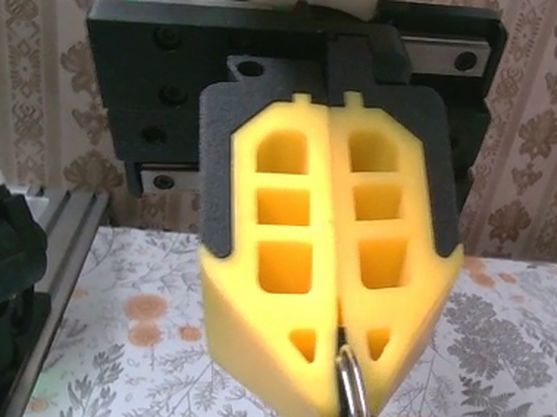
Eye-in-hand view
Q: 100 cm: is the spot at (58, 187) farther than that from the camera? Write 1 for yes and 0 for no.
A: 0
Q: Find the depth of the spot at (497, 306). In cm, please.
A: ~63.5 cm.
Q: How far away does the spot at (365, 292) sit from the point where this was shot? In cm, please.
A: ~10.4 cm.
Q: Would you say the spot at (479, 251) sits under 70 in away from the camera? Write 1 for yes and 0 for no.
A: 1
